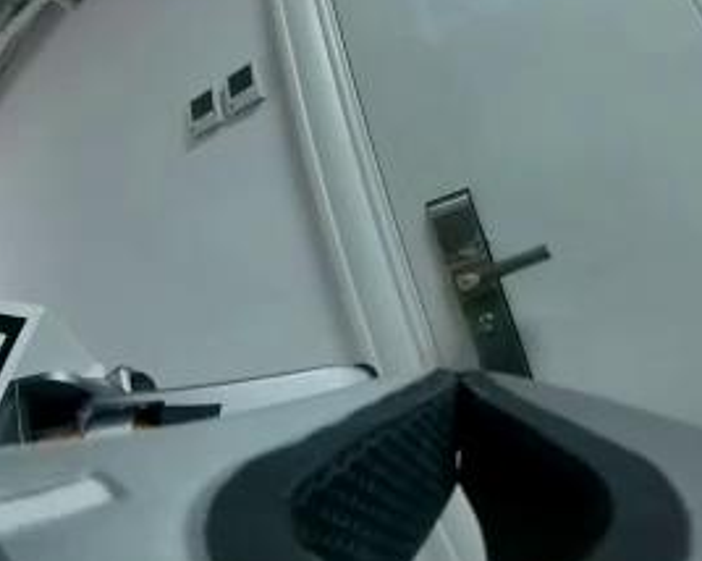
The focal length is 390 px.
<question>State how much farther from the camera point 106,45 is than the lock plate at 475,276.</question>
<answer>About 38.3 cm.</answer>
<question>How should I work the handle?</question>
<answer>Grip the lever and press down</answer>
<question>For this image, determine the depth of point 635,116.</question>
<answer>About 44.8 cm.</answer>
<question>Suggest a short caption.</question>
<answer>Gripper facing a closed door</answer>
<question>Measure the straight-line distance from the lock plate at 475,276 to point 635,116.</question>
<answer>About 35.4 cm.</answer>
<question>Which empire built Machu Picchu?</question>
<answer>The Inca Empire</answer>
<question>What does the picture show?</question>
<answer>A tilted view past a gripper's dark fingertips shows a pale door with a metal lever handle, beside a wall with two small panels.</answer>
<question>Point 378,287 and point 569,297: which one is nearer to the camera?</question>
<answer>Point 569,297.</answer>
